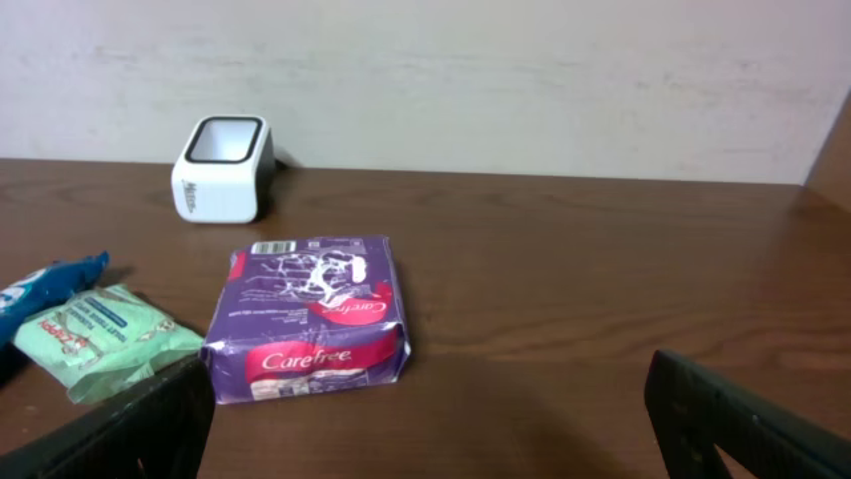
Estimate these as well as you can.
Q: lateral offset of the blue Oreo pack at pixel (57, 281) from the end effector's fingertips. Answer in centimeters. Left: 28.2 centimeters.
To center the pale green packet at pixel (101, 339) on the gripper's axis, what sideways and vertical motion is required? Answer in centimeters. Left: 21.2 centimeters, down: 10.7 centimeters.
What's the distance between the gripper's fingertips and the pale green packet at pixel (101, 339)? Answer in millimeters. 284 millimeters.
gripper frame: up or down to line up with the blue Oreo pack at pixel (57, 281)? Down.
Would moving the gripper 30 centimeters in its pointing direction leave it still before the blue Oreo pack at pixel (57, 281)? No.
